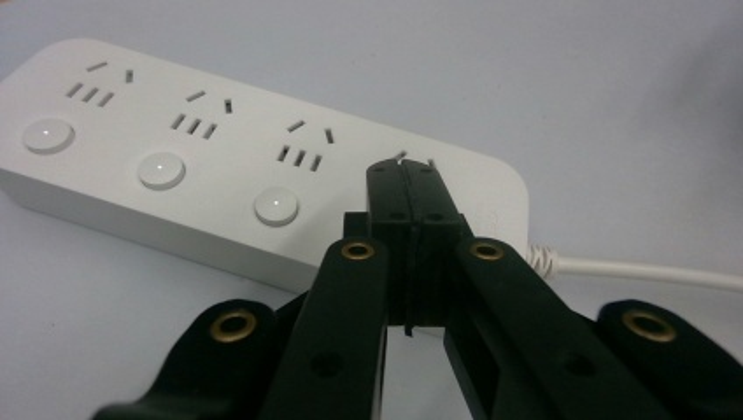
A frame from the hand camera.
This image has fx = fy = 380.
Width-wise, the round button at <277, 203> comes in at 1.4 cm.
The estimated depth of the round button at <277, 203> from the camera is 13.0 cm.
